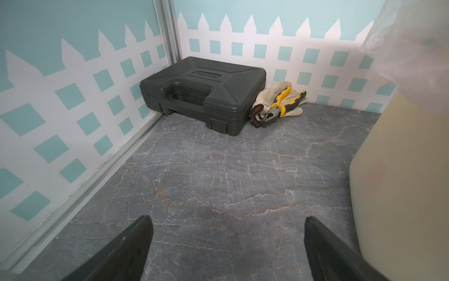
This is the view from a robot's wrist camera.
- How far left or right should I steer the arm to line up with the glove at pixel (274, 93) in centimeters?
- 11.8 cm to the right
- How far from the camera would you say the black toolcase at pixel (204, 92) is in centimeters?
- 31.6 cm
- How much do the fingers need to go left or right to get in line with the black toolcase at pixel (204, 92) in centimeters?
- 4.6 cm to the left
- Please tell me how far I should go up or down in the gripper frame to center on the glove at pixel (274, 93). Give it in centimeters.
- 0.1 cm up
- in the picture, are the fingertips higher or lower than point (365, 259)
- higher
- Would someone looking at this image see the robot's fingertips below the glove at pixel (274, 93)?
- yes
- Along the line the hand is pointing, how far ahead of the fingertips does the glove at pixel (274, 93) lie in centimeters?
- 32.7 cm
